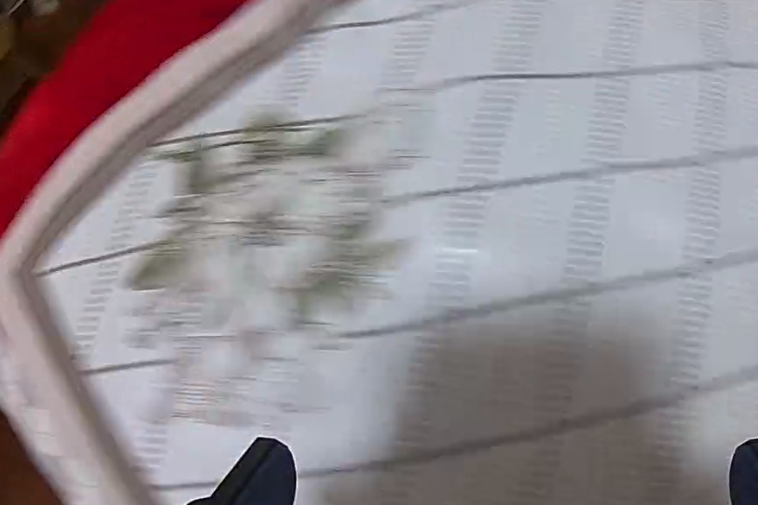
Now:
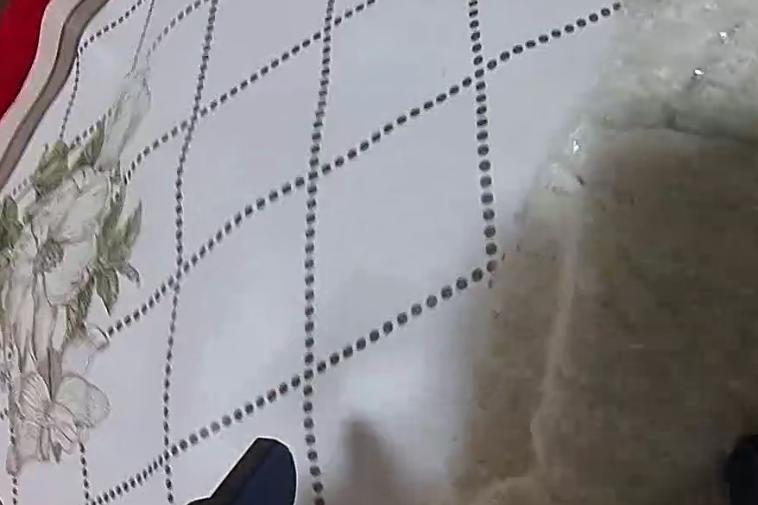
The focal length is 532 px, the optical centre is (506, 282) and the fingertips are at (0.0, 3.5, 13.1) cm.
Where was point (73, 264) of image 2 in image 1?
[302, 253]
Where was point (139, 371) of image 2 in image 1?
[379, 383]
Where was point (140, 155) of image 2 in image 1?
[419, 193]
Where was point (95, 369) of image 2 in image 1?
[318, 363]
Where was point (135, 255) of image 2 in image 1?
[393, 280]
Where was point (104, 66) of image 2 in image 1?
[353, 64]
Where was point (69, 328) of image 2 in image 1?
[286, 313]
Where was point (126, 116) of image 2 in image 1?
[391, 138]
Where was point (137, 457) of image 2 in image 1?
[353, 453]
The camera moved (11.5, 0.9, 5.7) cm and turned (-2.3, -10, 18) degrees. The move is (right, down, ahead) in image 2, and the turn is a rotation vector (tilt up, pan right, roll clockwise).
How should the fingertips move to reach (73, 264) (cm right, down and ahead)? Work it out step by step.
In image 1: (302, 253)
Lens distortion: too large to triangulate
Depth ≈ 15.3 cm
Right of the camera ≈ -16.6 cm
Down from the camera ≈ -0.7 cm
From the fingertips = (right, down, depth) - fingertips = (-16.6, -0.7, 15.3) - (0.0, 3.5, 13.1) = (-16.6, -4.2, 2.2) cm
Between the fingers? no
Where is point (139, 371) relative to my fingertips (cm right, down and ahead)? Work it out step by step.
In image 1: (379, 383)
Lens distortion: too large to triangulate
Depth ≈ 13.9 cm
Right of the camera ≈ -11.8 cm
Down from the camera ≈ 2.9 cm
From the fingertips = (right, down, depth) - fingertips = (-11.8, 2.9, 13.9) - (0.0, 3.5, 13.1) = (-11.8, -0.6, 0.8) cm
Between the fingers? no
